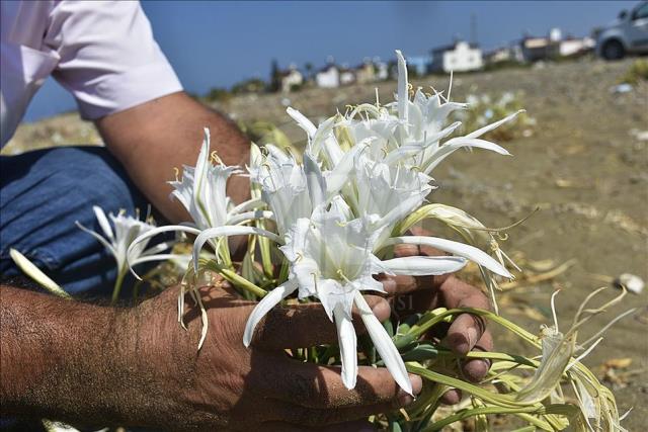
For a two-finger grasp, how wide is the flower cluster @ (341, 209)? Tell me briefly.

About 11.8 in, judging by the image.

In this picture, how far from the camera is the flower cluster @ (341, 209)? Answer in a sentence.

The depth is 28.3 in.

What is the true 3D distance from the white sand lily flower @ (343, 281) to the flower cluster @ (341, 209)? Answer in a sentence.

I'd say 2.1 in.

